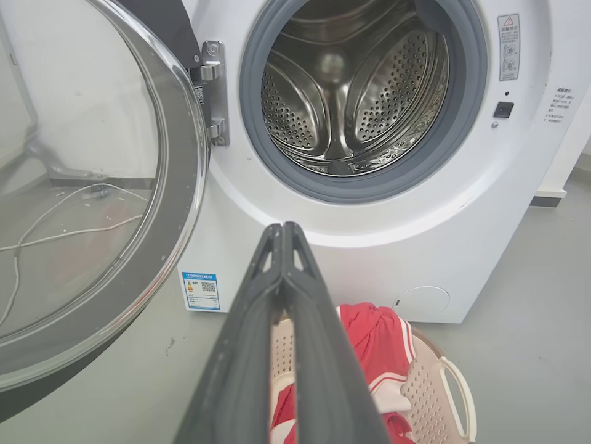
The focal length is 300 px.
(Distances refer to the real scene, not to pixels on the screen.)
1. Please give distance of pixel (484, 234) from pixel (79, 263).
approx. 599 mm
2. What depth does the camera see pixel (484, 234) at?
approx. 533 mm
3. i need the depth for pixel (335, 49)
approx. 720 mm
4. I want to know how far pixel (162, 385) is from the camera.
approx. 564 mm
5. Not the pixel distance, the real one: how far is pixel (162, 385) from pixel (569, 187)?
approx. 1756 mm
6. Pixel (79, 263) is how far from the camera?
approx. 287 mm
